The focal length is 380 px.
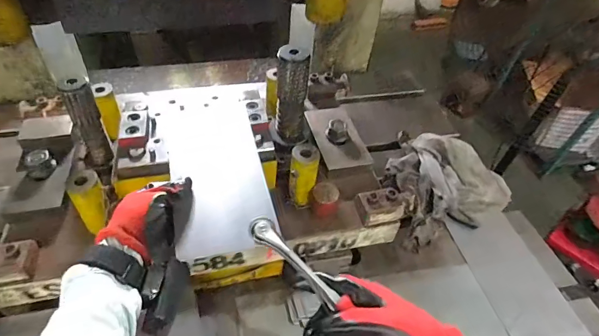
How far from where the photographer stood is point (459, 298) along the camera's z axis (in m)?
0.667

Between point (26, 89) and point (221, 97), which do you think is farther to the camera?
point (26, 89)

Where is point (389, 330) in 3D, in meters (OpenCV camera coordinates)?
(0.073, 0.134, 0.327)

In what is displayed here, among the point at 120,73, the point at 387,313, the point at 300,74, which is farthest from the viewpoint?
the point at 120,73

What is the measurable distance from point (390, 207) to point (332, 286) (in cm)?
21.7

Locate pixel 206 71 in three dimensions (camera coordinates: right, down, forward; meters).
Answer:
(-0.364, -0.378, 1.434)

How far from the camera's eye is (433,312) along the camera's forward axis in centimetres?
64.9

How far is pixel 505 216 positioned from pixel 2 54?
3.786 feet

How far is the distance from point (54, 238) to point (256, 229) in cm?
32.2

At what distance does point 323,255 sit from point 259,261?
0.108 metres

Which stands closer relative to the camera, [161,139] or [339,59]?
[161,139]

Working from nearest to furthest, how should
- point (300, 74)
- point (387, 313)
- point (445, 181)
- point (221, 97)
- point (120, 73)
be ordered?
1. point (387, 313)
2. point (300, 74)
3. point (221, 97)
4. point (445, 181)
5. point (120, 73)

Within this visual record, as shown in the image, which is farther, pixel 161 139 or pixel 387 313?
pixel 161 139

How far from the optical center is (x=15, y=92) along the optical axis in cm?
89.2

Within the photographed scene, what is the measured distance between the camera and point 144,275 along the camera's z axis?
0.372 m

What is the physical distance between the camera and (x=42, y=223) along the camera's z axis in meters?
0.521

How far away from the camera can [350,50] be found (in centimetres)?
104.5

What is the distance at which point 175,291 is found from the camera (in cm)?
38.9

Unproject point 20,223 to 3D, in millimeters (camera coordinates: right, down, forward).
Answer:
(-395, 79, 514)

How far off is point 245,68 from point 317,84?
31.09 inches

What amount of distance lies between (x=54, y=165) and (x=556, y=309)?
2.766 feet

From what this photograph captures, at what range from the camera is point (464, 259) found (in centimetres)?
71.3

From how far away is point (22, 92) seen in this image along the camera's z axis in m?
0.897
